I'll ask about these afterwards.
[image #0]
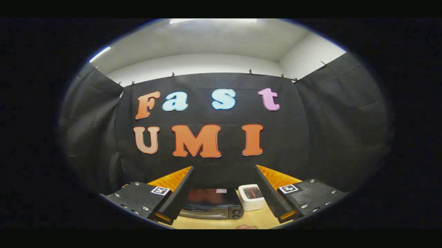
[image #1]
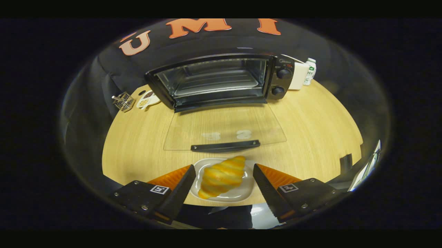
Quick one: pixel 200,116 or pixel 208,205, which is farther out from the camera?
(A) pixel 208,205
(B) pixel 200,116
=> B
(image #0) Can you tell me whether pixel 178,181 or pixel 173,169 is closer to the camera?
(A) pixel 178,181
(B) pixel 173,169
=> A
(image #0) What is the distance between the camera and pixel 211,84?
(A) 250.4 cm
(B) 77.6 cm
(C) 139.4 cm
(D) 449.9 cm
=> B
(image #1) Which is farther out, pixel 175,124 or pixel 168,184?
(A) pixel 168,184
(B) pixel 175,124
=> B
